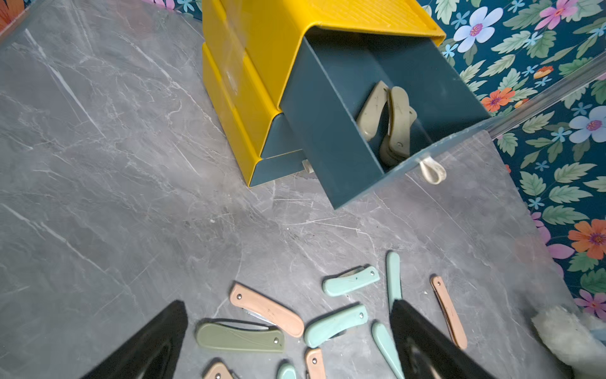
Tip to tip, the green knife at (217, 336) measures about 10 cm.
Out of the mint-teal knife at (360, 277) and the green knife at (217, 336), the one further from the camera is the mint-teal knife.
Looking through the camera, the drawer at (373, 62) is about 27 cm away.
